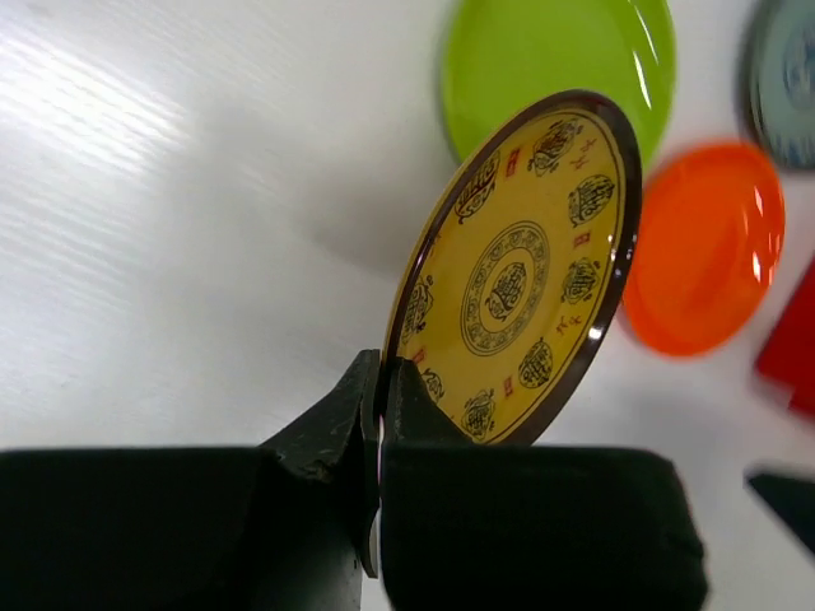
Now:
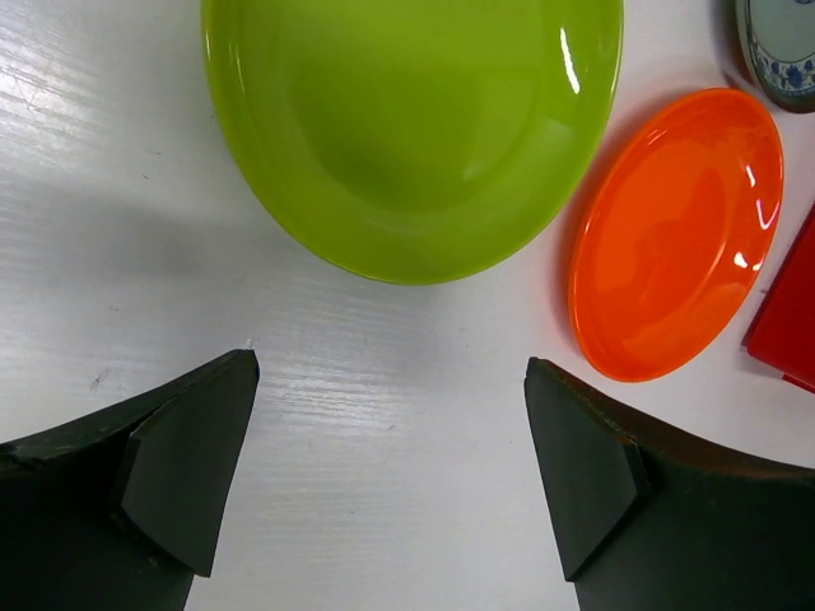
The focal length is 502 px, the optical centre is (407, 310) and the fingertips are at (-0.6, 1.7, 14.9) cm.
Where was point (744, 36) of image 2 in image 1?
[756, 111]
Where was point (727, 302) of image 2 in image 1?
[746, 304]
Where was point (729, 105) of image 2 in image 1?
[743, 155]
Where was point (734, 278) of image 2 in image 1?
[750, 285]
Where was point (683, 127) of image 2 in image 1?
[708, 169]
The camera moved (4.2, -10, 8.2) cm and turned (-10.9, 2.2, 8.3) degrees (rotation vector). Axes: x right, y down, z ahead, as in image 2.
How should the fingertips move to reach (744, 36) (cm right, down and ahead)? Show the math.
Match in image 1: (756, 111)
Lens distortion: small
Corrected for the turn = (756, 111) rotated by (10.9, -2.2, -8.3) degrees = (723, -56)
Disparity in y = -56 − 36 = -92 px
Pixels from centre = -56 − 310 = -366 px
Depth = (focal length × move down − pixels from centre × move ahead) / disparity = (502 × (-10) − (-366) × 8.2) / (-92) = (-5020 − (-3001.2)) / (-92) = -2018.8 / (-92) = 21.9 cm
Right of the camera ≈ 14.9 cm
Down from the camera ≈ -12.1 cm
Offset = (right, down, depth) − fingertips = (14.9, -12.1, 21.9) − (-0.6, 1.7, 14.9) = (15.5, -13.8, 7.0) cm
Between the fingers? no
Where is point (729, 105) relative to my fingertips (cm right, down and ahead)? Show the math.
Match in image 1: (743, 155)
Lens distortion: small
Corrected for the turn = (743, 155) rotated by (10.9, -2.2, -8.3) degrees = (710, -2)
Disparity in y = -2 − 105 = -107 px
Pixels from centre = -2 − 310 = -312 px
Depth = (focal length × move down − pixels from centre × move ahead) / disparity = (502 × (-10) − (-312) × 8.2) / (-107) = (-5020 − (-2558.4)) / (-107) = -2461.6 / (-107) = 23.0 cm
Right of the camera ≈ 15.0 cm
Down from the camera ≈ -9.5 cm
Offset = (right, down, depth) − fingertips = (15.0, -9.5, 23.0) − (-0.6, 1.7, 14.9) = (15.6, -11.2, 8.1) cm
Between the fingers? no
